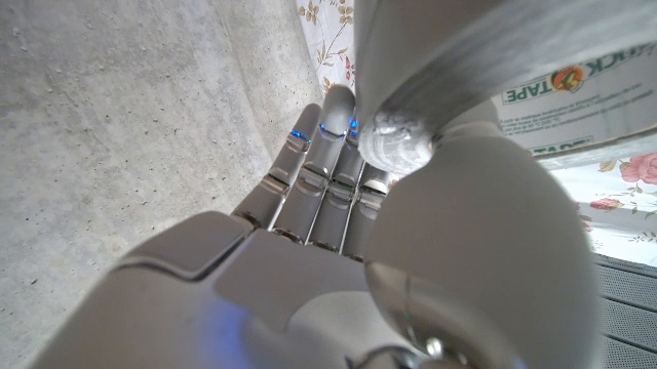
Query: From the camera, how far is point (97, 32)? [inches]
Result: around 15.7 in
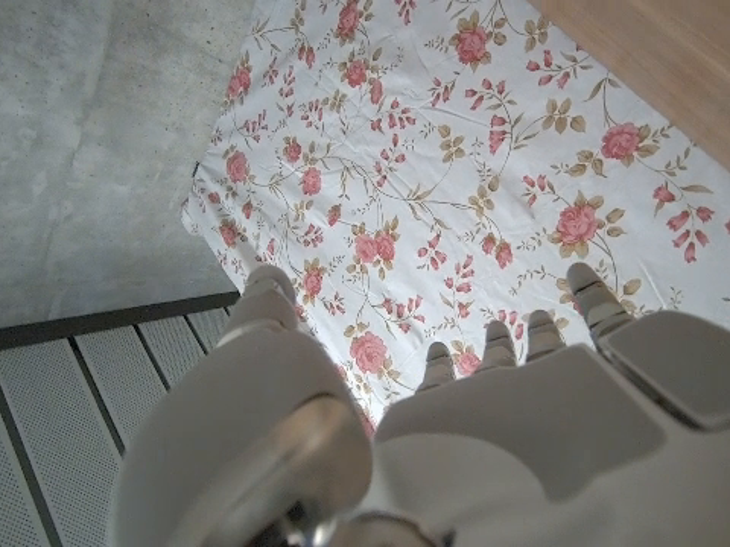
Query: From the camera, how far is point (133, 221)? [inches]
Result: around 49.2 in
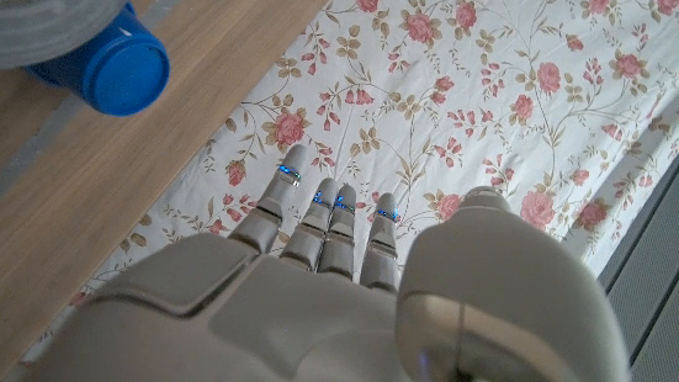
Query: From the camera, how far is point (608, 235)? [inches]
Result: around 23.9 in
